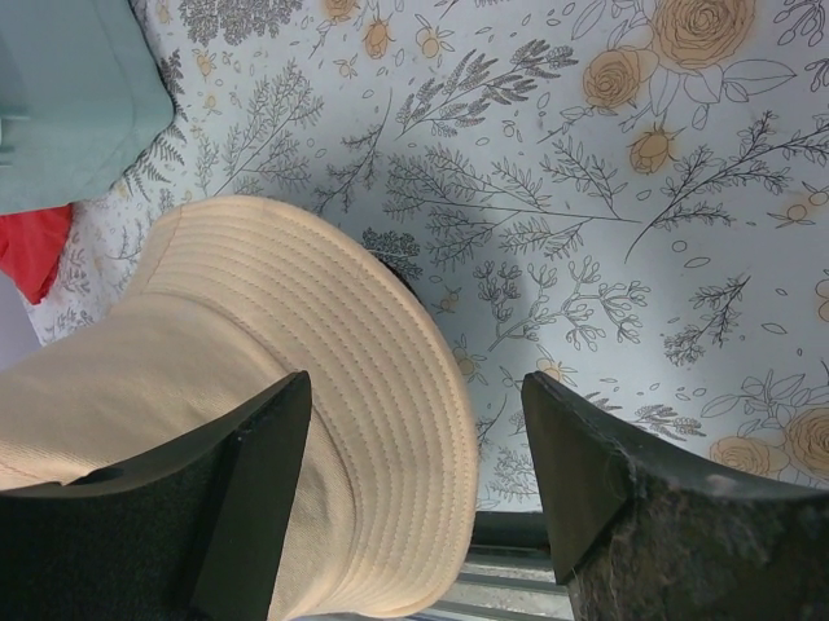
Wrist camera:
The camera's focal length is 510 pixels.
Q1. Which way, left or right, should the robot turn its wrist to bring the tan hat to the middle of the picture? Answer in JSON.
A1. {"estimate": "left"}

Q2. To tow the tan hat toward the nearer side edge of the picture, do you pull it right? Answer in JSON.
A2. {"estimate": "no"}

